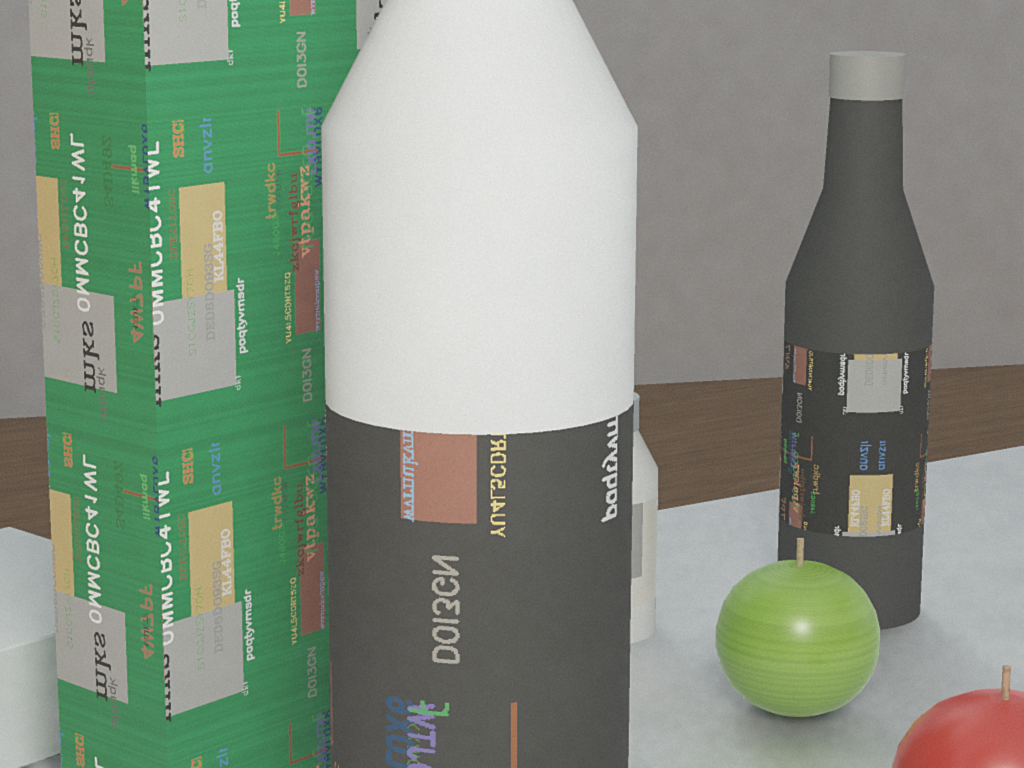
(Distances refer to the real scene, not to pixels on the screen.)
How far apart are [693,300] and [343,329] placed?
3785 millimetres

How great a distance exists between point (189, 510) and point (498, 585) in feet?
0.411

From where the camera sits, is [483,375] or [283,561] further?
[283,561]

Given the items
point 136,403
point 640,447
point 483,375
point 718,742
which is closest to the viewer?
point 483,375

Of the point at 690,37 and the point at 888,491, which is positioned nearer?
the point at 888,491

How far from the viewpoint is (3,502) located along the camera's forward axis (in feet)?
11.714

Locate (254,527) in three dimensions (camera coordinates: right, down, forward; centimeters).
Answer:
(-8.1, 4.5, 72.7)

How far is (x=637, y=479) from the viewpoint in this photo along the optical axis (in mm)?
909

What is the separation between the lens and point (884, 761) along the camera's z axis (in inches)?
31.52

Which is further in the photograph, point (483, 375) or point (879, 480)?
point (879, 480)

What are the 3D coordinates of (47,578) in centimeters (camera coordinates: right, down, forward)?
(-17.3, 7.2, 85.6)

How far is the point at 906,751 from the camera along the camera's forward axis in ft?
2.256

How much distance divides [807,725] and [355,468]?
0.270 meters

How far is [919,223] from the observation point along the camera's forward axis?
447.2 cm

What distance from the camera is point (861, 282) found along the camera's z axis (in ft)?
2.982

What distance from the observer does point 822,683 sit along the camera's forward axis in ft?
2.684

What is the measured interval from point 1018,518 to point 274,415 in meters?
0.495

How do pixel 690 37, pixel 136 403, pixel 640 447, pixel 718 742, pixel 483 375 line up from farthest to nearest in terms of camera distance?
1. pixel 690 37
2. pixel 640 447
3. pixel 718 742
4. pixel 136 403
5. pixel 483 375

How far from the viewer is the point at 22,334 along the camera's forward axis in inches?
161.13

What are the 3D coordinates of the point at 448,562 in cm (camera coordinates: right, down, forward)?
(-1.7, 4.8, 62.3)

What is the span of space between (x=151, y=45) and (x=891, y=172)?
356 millimetres

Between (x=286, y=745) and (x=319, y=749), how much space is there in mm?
16

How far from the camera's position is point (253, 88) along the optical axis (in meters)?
0.699
